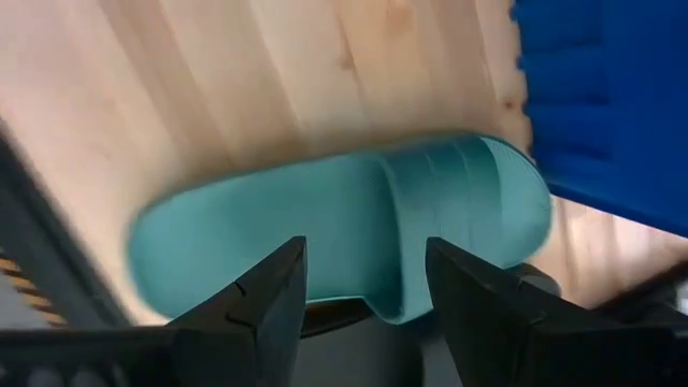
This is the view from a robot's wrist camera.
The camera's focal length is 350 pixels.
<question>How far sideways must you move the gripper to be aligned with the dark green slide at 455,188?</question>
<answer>Right 50 mm.</answer>
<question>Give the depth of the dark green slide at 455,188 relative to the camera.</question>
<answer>187 mm.</answer>
